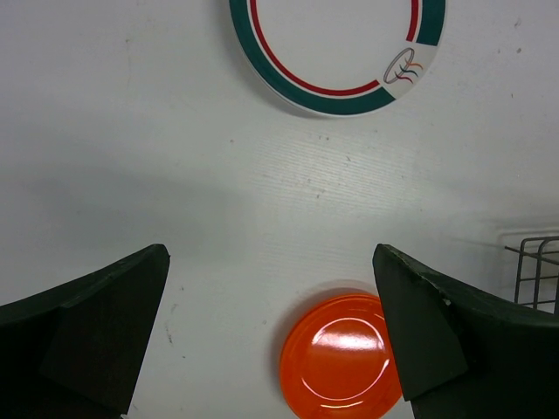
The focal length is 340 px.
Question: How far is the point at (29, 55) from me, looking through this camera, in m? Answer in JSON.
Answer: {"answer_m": 0.284}

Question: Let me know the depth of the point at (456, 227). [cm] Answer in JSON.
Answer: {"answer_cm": 37.6}

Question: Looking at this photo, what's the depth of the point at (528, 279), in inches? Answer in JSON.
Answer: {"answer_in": 15.7}

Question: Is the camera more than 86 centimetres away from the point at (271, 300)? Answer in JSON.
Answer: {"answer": false}

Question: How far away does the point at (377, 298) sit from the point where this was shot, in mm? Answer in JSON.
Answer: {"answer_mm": 360}

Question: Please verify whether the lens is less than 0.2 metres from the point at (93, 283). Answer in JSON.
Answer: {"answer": true}

